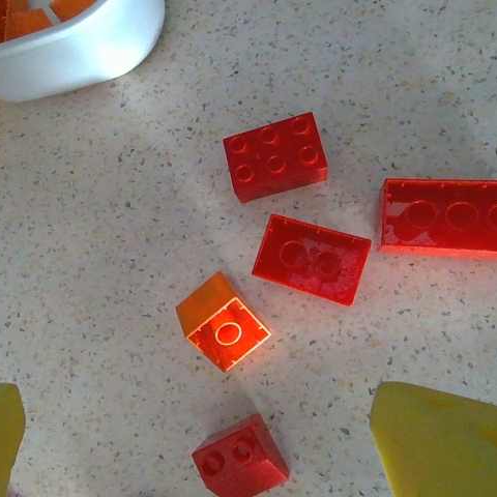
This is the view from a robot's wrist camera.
Which way does the chunky red plastic lego brick at column 314, row 259 slide in the picture if it's pulled away from the orange brick at column 216, row 321, left or right?

right

If your gaze crosses the photo side to side and lands on the orange brick at column 216, row 321 later than the chunky red plastic lego brick at column 314, row 259, which edge is it heading toward, left or right?

left

